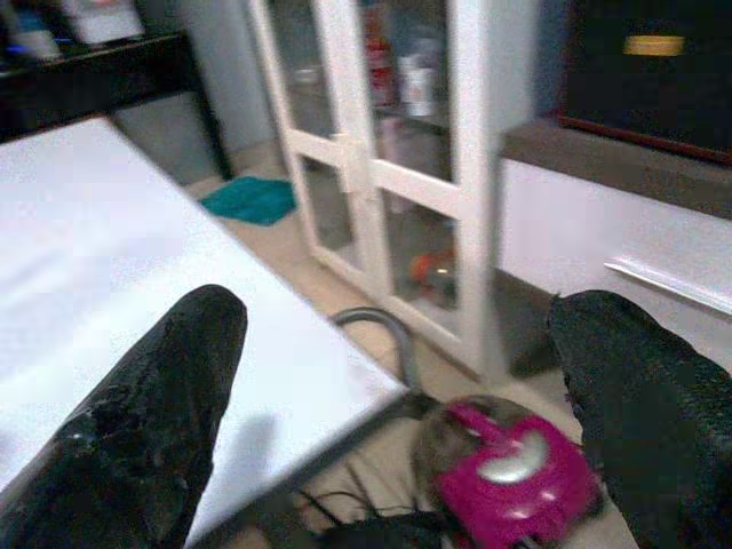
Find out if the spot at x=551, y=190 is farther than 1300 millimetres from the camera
no

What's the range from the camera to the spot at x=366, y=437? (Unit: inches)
7.1 inches or so.

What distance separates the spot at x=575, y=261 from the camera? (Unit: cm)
The depth is 61.7 centimetres.

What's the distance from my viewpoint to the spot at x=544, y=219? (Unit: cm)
It's 62.8 centimetres away.

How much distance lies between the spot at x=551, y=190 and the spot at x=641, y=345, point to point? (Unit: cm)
Estimated: 57.2 centimetres.

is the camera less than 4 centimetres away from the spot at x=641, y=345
no

